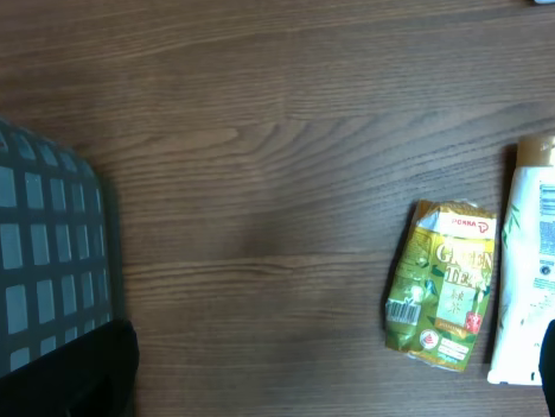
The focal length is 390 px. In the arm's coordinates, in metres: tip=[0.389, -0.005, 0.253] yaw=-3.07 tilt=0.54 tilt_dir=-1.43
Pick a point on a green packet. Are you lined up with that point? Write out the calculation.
Green packet: pixel (438, 302)
Spot straight below the gripper: (343, 263)
Offset right in the image ≈ 0.077 m
Offset up in the image ≈ -0.027 m
Image right, in the arm's axes = (cos(yaw), sin(yaw)) = (cos(-3.07), sin(-3.07)) = (-0.997, -0.072)
Image up, in the arm's axes = (-sin(yaw), cos(yaw)) = (0.072, -0.997)
Move = offset right * image right + offset up * image up = 0.077 * (-0.997, -0.072) + (-0.027) * (0.072, -0.997) = (-0.079, 0.021) m
Target = tip + move = (0.389, -0.005) + (-0.079, 0.021) = (0.310, 0.016) m
Distance to move = sqrt((-0.079)^2 + 0.021^2) = 0.082 m
Lined up (within 0.02 m)? 0.082 >= 0.02, so no
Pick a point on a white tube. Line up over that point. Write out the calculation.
White tube: pixel (542, 232)
Spot straight below the gripper: (343, 263)
Offset right in the image ≈ 0.160 m
Offset up in the image ≈ 0.031 m
Image right, in the arm's axes = (cos(yaw), sin(yaw)) = (cos(-3.07), sin(-3.07)) = (-0.997, -0.072)
Image up, in the arm's axes = (-sin(yaw), cos(yaw)) = (0.072, -0.997)
Move = offset right * image right + offset up * image up = 0.160 * (-0.997, -0.072) + 0.031 * (0.072, -0.997) = (-0.157, -0.042) m
Target = tip + move = (0.389, -0.005) + (-0.157, -0.042) = (0.232, -0.047) m
Distance to move = sqrt((-0.157)^2 + (-0.042)^2) = 0.163 m
Lined up already (within 0.02 m)? 0.163 >= 0.02, so no
